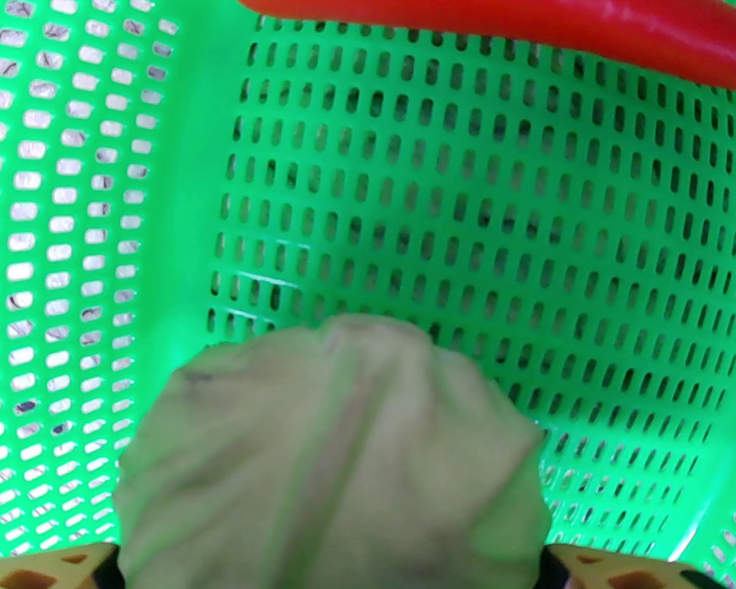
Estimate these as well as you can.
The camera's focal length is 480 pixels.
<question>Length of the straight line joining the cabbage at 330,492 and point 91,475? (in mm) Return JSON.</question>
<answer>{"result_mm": 99}</answer>
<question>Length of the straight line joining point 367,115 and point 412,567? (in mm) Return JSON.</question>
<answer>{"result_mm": 106}</answer>
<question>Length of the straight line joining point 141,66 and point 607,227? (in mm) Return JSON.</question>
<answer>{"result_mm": 132}</answer>
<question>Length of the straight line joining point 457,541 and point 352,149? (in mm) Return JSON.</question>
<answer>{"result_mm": 97}</answer>
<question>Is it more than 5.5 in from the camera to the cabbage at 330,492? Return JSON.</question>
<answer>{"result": false}</answer>
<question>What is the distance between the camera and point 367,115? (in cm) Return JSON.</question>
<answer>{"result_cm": 12.2}</answer>
